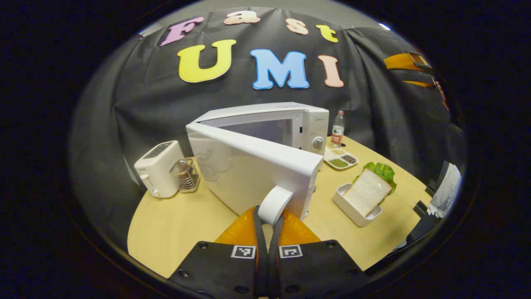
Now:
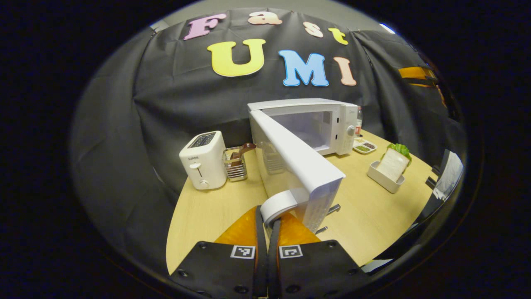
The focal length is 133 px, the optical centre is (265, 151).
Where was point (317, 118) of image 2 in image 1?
[281, 126]
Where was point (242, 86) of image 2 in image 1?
[208, 91]
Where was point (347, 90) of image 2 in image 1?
[332, 92]
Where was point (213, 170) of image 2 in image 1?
[161, 181]
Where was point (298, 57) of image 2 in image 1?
[273, 56]
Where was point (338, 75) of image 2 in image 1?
[322, 76]
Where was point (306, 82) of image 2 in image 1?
[281, 84]
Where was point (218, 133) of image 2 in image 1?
[174, 143]
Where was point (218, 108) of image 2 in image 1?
[182, 115]
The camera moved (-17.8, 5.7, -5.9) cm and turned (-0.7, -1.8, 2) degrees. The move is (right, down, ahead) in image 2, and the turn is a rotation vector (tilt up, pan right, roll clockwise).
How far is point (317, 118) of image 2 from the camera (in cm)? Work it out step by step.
In image 1: (281, 126)
Lens distortion: too large to triangulate
Depth ≈ 60.8 cm
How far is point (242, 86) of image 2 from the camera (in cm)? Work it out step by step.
In image 1: (208, 91)
Lens distortion: too large to triangulate
Depth ≈ 64.9 cm
